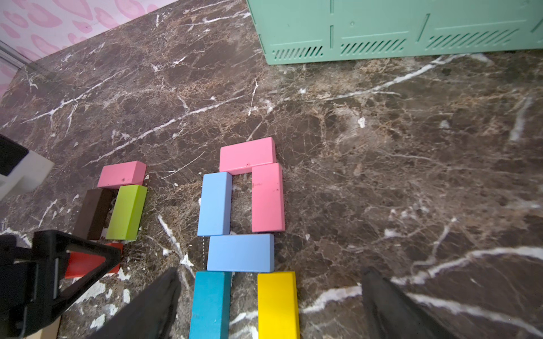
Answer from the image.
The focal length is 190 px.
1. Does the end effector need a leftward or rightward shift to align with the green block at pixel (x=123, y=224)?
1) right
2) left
2) left
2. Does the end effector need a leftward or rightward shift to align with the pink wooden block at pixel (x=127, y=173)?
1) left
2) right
1) left
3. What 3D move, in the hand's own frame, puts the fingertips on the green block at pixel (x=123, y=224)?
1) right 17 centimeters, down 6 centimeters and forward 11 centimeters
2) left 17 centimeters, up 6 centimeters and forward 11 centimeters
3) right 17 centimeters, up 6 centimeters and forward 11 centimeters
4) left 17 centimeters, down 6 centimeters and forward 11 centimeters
4) left 17 centimeters, down 6 centimeters and forward 11 centimeters
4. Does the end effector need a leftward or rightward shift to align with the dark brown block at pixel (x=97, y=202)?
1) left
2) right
1) left
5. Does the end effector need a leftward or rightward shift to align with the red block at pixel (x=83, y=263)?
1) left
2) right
1) left
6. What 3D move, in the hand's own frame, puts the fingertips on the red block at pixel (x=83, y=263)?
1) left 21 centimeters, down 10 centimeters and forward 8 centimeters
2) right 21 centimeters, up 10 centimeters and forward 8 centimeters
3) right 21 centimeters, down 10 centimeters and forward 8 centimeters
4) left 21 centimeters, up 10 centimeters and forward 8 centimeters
1) left 21 centimeters, down 10 centimeters and forward 8 centimeters
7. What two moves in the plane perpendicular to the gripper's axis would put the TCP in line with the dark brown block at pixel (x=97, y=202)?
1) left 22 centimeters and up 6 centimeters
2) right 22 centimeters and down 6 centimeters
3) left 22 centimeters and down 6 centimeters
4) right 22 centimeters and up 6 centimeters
3) left 22 centimeters and down 6 centimeters
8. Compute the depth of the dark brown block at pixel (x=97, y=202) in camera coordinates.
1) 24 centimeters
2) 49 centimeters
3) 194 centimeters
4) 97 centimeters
1) 24 centimeters
